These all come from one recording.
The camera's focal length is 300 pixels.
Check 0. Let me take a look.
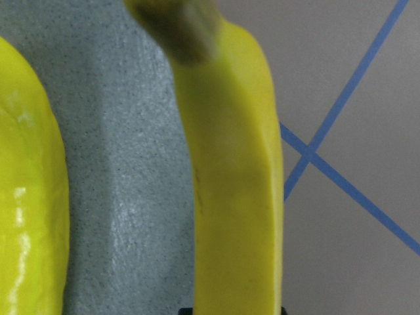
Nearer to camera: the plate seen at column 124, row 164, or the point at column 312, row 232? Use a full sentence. The nearer to the camera, of the plate seen at column 124, row 164 and the point at column 312, row 232, is the plate seen at column 124, row 164.
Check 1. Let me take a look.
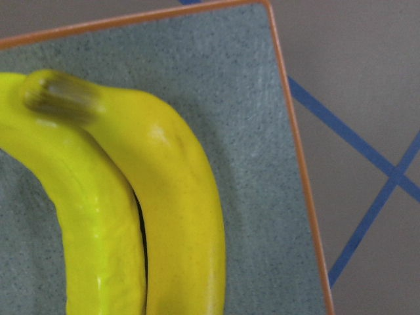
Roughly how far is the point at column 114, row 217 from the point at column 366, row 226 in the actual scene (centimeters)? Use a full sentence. The point at column 366, row 226 lies at a distance from the point at column 114, row 217 of about 21 cm.
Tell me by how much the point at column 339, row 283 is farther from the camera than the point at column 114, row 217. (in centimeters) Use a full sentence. Taking the point at column 114, row 217 as the reference, the point at column 339, row 283 is farther away by 10 cm.
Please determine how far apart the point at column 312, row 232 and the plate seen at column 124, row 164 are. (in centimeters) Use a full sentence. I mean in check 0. A straight line from the point at column 312, row 232 to the plate seen at column 124, row 164 would be 19 cm long.
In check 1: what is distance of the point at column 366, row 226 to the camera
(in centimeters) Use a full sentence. Measured from the camera, the point at column 366, row 226 is 26 cm away.
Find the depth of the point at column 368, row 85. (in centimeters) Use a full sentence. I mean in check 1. The estimated depth of the point at column 368, row 85 from the camera is 24 cm.
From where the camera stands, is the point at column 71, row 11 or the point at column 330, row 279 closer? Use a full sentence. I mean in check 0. In the comparison between the point at column 71, row 11 and the point at column 330, row 279, the closer to the camera is the point at column 71, row 11.
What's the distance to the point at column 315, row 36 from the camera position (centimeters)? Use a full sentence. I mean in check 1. Along the camera's viewing axis, the point at column 315, row 36 is 23 cm out.
